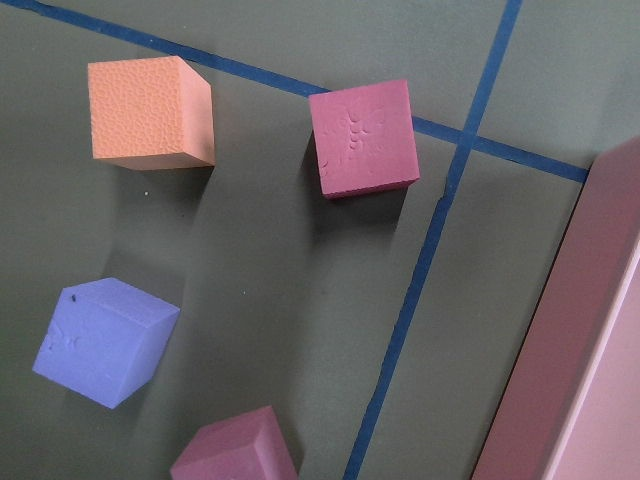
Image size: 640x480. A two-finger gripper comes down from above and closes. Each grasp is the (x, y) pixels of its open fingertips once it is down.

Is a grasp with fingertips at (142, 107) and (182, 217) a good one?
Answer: No

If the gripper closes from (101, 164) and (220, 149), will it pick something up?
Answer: Yes

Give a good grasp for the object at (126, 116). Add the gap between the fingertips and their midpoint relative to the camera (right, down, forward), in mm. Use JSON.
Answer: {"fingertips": [[134, 184], [156, 56]], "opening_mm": 88, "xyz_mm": [-121, -81, 318]}

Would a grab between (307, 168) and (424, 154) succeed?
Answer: Yes

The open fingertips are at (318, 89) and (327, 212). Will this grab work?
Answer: Yes

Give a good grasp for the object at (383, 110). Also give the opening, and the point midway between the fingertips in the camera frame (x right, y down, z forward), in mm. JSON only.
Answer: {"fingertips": [[303, 155], [424, 136]], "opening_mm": 82, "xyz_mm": [28, -62, 310]}

